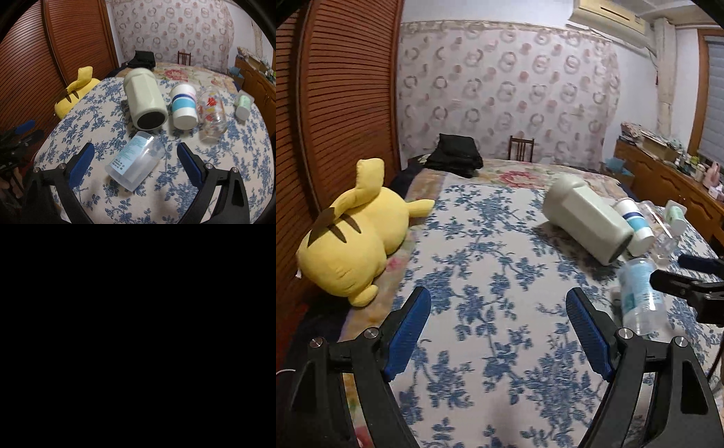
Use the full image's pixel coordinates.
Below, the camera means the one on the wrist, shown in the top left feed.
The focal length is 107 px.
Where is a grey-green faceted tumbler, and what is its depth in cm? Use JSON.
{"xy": [144, 101], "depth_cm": 18.8}
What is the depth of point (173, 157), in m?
0.177
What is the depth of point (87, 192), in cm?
14.5
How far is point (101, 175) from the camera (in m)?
0.170
